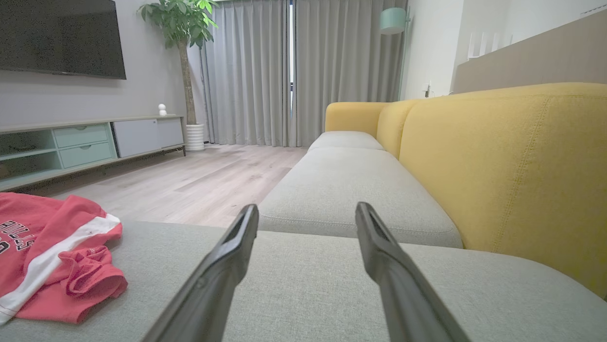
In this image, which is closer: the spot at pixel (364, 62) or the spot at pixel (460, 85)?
the spot at pixel (460, 85)
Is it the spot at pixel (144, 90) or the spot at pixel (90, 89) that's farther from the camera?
the spot at pixel (144, 90)
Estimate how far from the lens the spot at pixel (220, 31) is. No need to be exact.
3.6 m
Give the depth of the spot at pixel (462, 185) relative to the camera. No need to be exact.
0.7 m
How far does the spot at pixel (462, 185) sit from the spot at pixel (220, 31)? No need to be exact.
3.9 m
